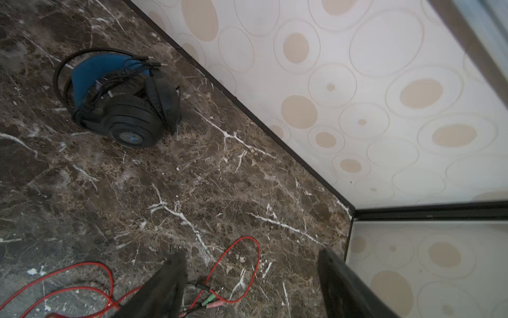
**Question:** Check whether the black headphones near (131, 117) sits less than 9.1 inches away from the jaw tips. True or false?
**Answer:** False.

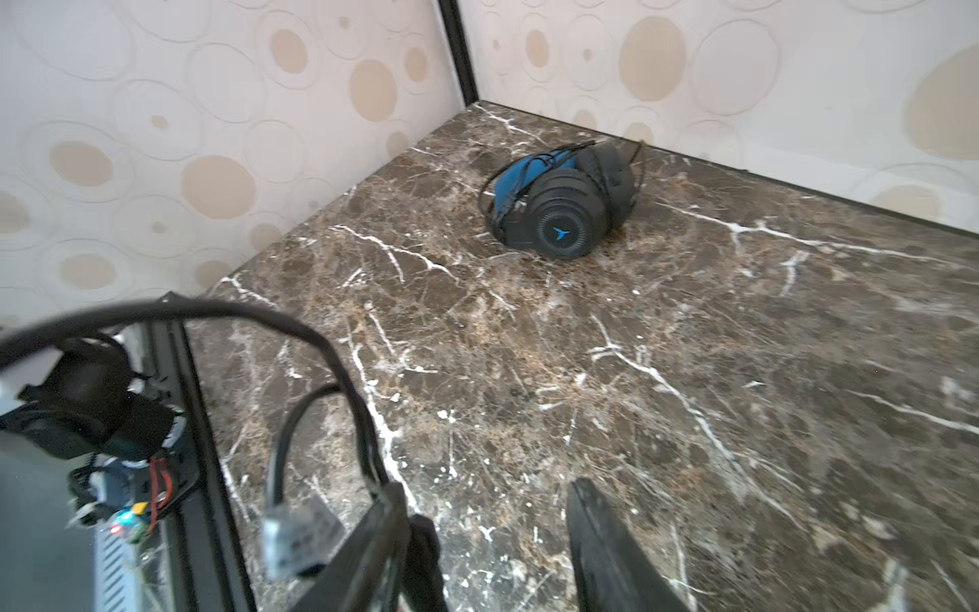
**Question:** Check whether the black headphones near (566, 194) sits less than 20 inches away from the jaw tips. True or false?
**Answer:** True.

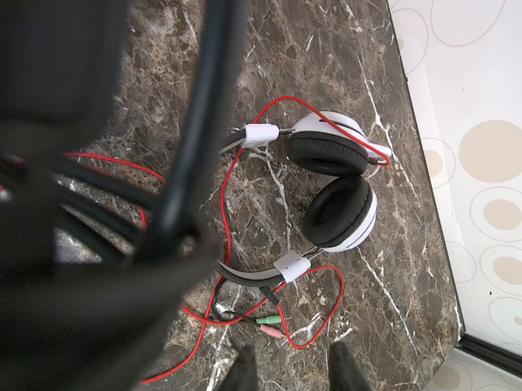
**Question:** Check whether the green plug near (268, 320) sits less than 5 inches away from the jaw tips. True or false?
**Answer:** False.

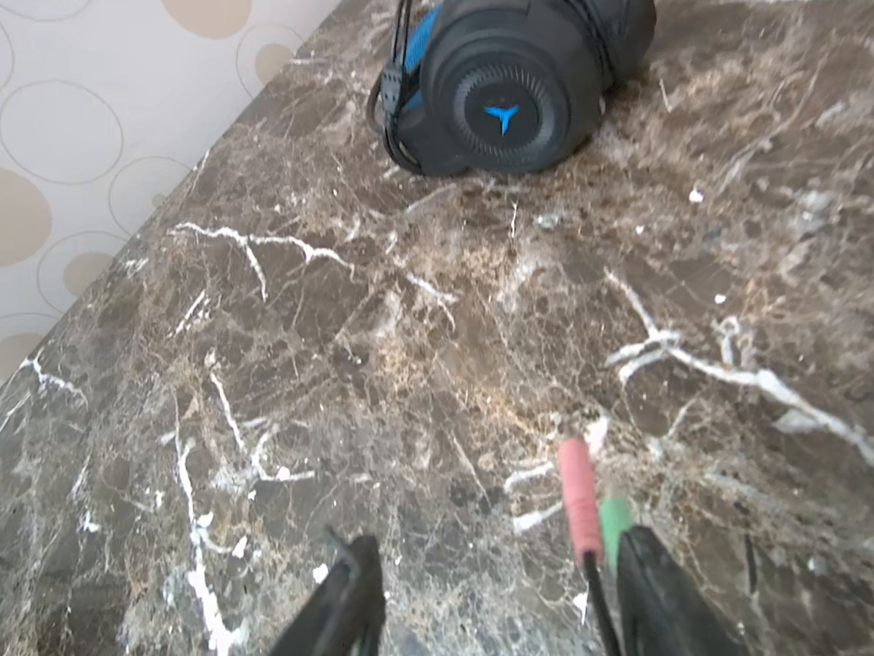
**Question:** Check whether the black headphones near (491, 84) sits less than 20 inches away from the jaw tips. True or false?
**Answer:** True.

